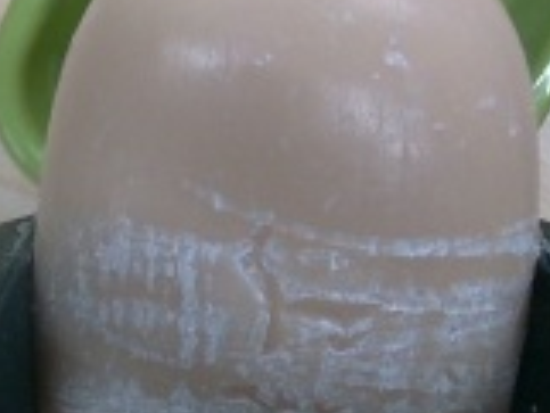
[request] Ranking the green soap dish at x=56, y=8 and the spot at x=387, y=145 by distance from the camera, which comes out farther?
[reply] green soap dish at x=56, y=8
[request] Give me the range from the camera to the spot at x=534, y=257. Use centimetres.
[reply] 8.7
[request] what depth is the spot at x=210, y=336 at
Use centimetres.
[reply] 7.2
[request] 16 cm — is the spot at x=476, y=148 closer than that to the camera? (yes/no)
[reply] yes
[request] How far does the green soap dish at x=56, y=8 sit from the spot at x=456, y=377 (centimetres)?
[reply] 8.8
